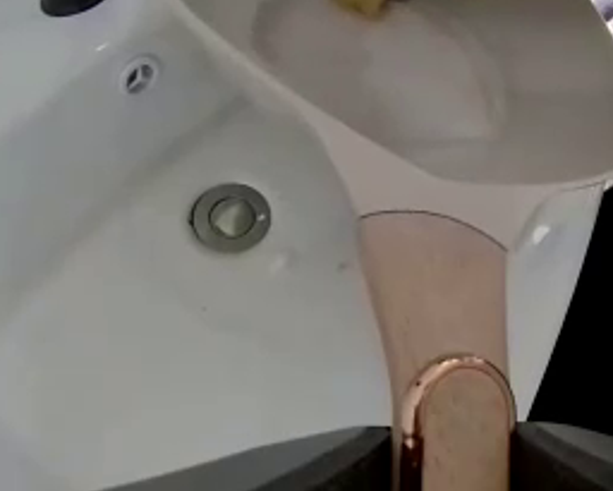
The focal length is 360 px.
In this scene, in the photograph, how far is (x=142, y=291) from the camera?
27.3cm

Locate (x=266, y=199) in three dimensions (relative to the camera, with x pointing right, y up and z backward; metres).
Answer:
(-0.032, 0.037, -0.306)

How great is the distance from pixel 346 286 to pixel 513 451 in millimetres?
200

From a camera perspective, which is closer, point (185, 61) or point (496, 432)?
point (496, 432)

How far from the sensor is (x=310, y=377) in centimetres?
25.1

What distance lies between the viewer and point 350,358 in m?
0.25

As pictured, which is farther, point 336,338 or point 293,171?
point 293,171

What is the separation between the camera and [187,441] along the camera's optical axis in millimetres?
237

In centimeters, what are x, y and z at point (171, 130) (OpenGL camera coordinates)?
(-10.3, 8.3, -27.7)

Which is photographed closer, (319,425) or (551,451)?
(551,451)

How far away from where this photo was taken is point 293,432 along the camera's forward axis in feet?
0.78

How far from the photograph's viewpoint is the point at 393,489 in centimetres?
8.6

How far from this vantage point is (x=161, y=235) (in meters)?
0.29

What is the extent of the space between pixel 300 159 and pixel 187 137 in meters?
0.09

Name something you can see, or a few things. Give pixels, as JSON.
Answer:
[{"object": "handle", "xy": [441, 302]}]

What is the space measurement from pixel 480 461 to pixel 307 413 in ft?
0.59

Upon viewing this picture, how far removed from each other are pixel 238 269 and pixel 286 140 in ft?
0.40

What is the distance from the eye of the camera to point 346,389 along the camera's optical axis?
24.6cm
